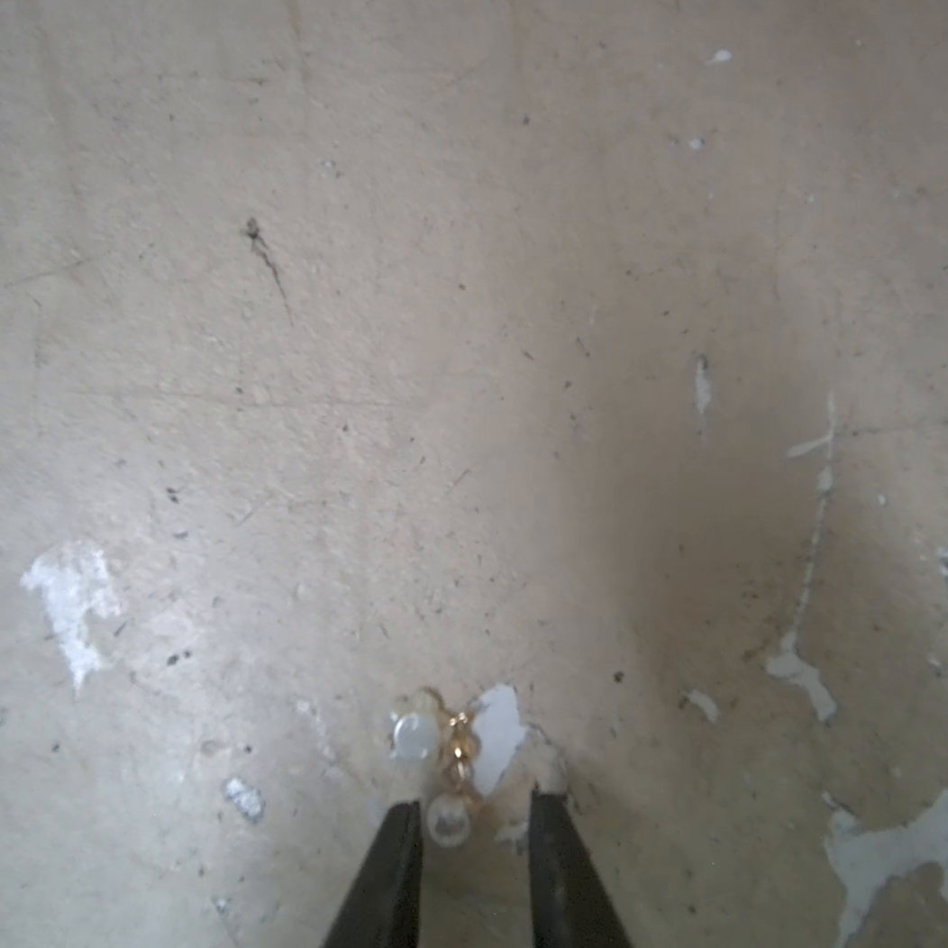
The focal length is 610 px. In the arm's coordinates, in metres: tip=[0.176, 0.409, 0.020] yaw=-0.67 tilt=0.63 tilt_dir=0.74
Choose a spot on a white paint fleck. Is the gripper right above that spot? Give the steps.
White paint fleck: pixel (499, 731)
Spot straight below the gripper: (469, 816)
Offset right in the image ~ 0.006 m
Offset up in the image ~ 0.014 m
Image right, in the arm's axes = (cos(yaw), sin(yaw)) = (cos(-0.67), sin(-0.67)) = (0.784, -0.621)
Image up, in the arm's axes = (-sin(yaw), cos(yaw)) = (0.621, 0.784)
Move = offset right * image right + offset up * image up = 0.006 * (0.784, -0.621) + 0.014 * (0.621, 0.784) = (0.013, 0.007) m
Goal = tip + move = (0.176, 0.409) + (0.013, 0.007) = (0.189, 0.416) m
Distance to move = sqrt(0.013**2 + 0.007**2) = 0.015 m
Lined up (within 0.02 m)? 0.015 < 0.02, so yes
